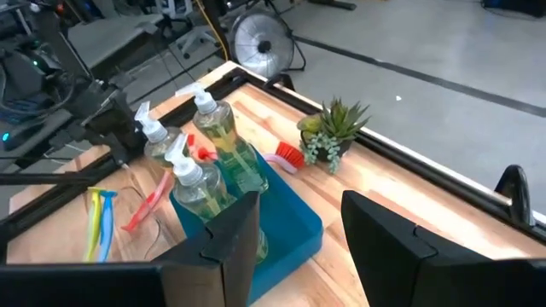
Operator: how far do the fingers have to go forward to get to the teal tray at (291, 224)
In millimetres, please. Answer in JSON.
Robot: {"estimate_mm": 309}
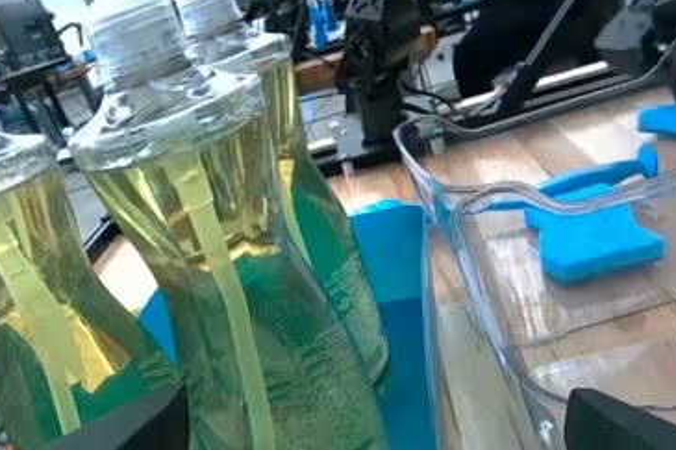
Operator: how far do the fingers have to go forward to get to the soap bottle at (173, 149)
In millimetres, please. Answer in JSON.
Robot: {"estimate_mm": 76}
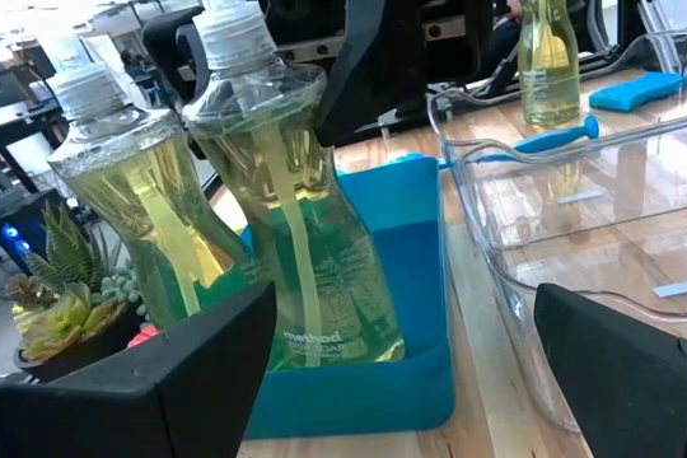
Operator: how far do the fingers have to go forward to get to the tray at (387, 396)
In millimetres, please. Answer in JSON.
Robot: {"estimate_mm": 88}
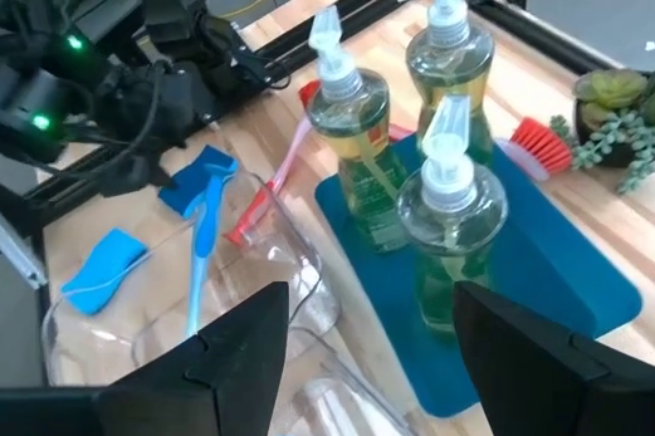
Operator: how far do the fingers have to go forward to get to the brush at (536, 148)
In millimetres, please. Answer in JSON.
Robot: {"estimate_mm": 327}
